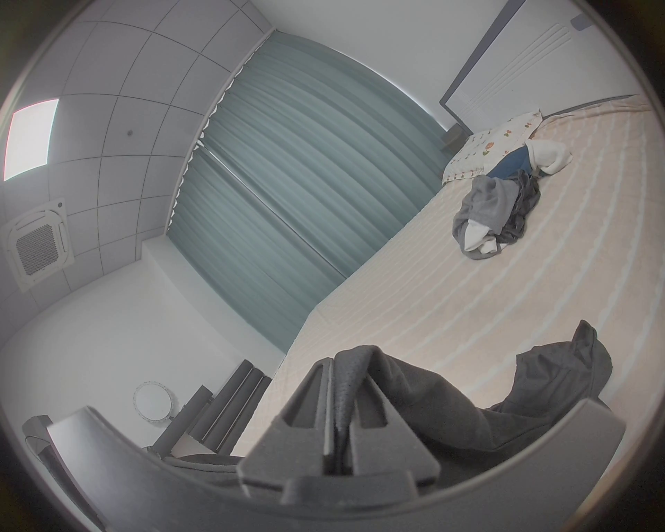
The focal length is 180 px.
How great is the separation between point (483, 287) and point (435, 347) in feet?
0.552

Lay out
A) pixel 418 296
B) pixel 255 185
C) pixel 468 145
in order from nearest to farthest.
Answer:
1. pixel 418 296
2. pixel 468 145
3. pixel 255 185

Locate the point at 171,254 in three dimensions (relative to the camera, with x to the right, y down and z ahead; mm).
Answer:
(-2538, -190, 2244)

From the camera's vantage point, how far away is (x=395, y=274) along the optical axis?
789 mm

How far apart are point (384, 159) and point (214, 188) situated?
1.972 metres

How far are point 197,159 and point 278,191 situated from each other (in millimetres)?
1350

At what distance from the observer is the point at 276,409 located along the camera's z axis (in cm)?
61.1

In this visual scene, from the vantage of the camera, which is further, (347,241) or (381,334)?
(347,241)

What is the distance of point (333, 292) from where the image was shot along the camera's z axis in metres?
1.586

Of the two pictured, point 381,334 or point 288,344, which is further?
point 288,344

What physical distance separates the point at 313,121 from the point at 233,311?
266.4cm

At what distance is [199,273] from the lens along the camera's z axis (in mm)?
2427

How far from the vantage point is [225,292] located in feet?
7.920

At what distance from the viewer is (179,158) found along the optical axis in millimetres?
1660

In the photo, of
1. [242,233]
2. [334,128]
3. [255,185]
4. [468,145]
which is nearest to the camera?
[468,145]

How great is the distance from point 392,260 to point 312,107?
161.3cm

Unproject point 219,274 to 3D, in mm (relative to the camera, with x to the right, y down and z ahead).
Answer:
(-1608, 111, 2319)

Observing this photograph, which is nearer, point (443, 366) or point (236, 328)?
point (443, 366)

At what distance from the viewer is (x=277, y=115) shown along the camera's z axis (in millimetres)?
1436

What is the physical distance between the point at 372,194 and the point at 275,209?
0.999 metres

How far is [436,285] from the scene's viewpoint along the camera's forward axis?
477 mm

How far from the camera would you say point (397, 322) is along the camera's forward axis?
0.507 meters

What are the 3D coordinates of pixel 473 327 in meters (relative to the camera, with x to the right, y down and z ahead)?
(0.272, 0.117, 0.281)
